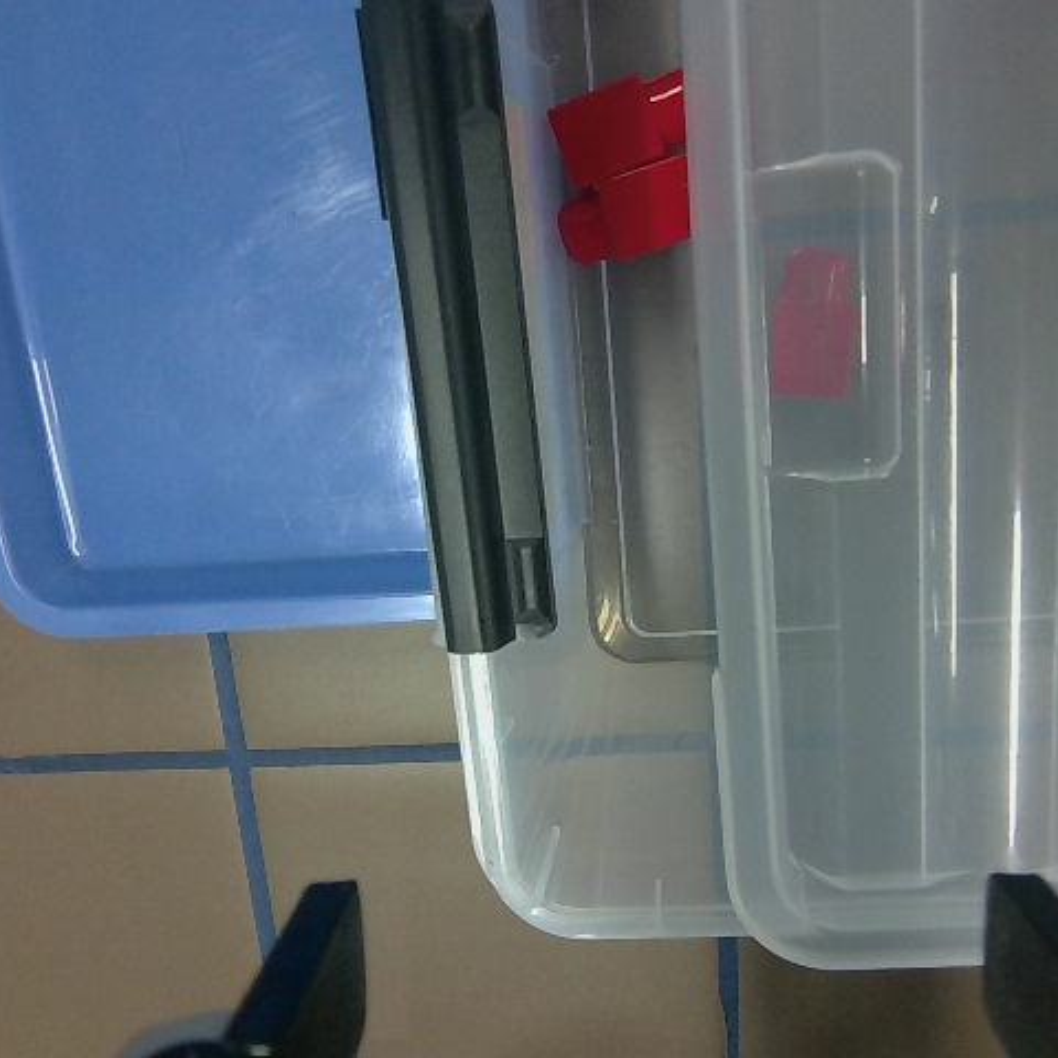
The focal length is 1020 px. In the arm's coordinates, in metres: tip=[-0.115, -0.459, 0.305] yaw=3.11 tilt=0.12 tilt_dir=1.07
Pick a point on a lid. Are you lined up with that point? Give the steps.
Lid: pixel (148, 230)
Where the gripper would land: (657, 507)
Offset right in the image ≈ -0.219 m
Offset up in the image ≈ 0.126 m
Image right, in the arm's axes = (cos(yaw), sin(yaw)) = (cos(3.11), sin(3.11)) = (-1.000, 0.032)
Image up, in the arm's axes = (-sin(yaw), cos(yaw)) = (-0.032, -1.000)
Move = offset right × image right + offset up × image up = -0.219 × (-1.000, 0.032) + 0.126 × (-0.032, -1.000) = (0.215, -0.133) m
New position = tip + move = (-0.115, -0.459) + (0.215, -0.133) = (0.100, -0.592) m
Distance to move = √(0.215² + (-0.133)²) = 0.253 m
Lined up (within 0.02 m)? 0.253 ≥ 0.02, so no
